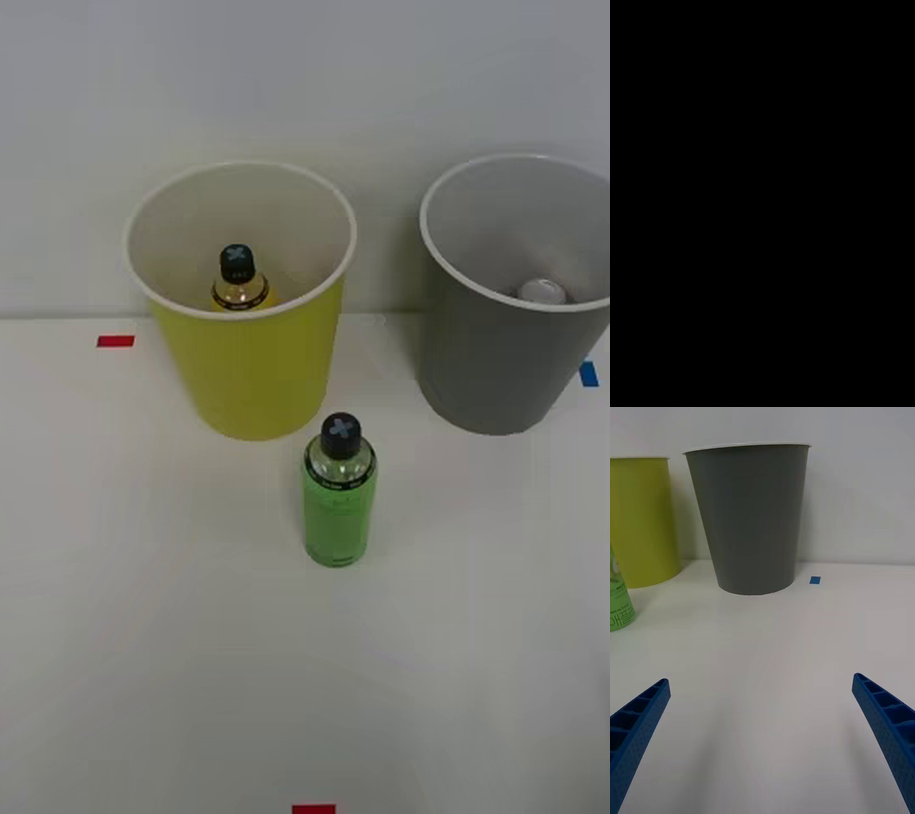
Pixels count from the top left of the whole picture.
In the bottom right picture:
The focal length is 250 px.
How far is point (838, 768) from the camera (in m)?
0.191
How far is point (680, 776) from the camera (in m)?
0.192
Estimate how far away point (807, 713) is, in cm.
23.5
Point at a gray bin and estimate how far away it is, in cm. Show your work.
Location: (751, 515)
Opposite edges: (746, 444), (752, 595)
Apparent size = sqrt((752 - 746)^2 + (595 - 444)^2) = 151 px
True size: about 23.1 cm
Depth = focal length * true size / apparent size = 250 * 23.1 / 151 = 38.2 cm
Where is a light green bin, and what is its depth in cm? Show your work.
Location: (642, 518)
Opposite edges: (633, 458), (649, 585)
Apparent size = sqrt((649 - 633)^2 + (585 - 458)^2) = 128 px
True size: about 22.7 cm
Depth = focal length * true size / apparent size = 250 * 22.7 / 128 = 44.3 cm
